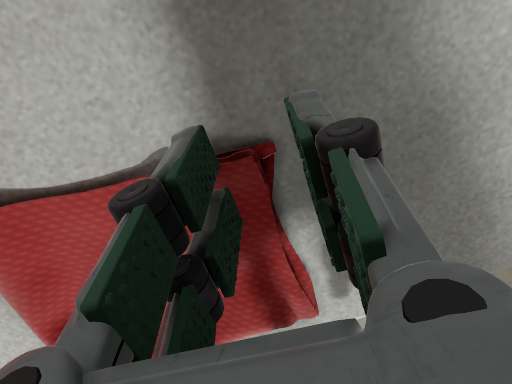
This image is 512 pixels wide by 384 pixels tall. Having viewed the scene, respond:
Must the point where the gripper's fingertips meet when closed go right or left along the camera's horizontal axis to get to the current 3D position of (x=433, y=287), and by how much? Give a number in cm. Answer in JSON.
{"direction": "right", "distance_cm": 1.8}

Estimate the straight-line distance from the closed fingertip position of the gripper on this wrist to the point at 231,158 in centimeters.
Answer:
6.8

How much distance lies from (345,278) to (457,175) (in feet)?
0.346

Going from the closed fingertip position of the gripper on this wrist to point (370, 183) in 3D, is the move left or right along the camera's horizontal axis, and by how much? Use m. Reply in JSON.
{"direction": "right", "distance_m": 0.019}

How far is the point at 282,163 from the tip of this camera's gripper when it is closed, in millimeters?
85

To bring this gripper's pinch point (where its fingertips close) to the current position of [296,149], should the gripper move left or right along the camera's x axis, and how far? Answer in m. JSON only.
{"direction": "right", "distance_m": 0.022}

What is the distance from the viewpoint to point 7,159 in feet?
0.659

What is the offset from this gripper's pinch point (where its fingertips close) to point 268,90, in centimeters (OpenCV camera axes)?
(0.5, -5.5, 6.1)

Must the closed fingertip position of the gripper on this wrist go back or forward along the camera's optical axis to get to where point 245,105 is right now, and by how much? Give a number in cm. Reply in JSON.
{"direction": "forward", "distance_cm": 6.4}

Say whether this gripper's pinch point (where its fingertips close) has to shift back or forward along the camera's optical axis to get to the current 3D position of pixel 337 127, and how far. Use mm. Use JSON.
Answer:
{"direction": "back", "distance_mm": 43}

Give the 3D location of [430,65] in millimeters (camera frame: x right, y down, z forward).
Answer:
(97, -70, 188)

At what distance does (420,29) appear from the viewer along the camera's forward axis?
0.589 ft

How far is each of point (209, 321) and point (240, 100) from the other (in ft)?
0.414

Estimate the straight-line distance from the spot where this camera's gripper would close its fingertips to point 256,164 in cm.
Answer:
7.0

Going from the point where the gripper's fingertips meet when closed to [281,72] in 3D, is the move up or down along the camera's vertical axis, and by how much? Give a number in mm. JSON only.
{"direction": "up", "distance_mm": 63}

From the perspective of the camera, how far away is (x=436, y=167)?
21.8cm

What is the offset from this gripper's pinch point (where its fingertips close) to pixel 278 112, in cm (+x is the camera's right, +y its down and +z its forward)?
(1.1, -4.4, 6.7)

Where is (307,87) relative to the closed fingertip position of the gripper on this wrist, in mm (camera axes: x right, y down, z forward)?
(27, -57, 61)

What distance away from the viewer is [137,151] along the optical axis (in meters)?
0.203
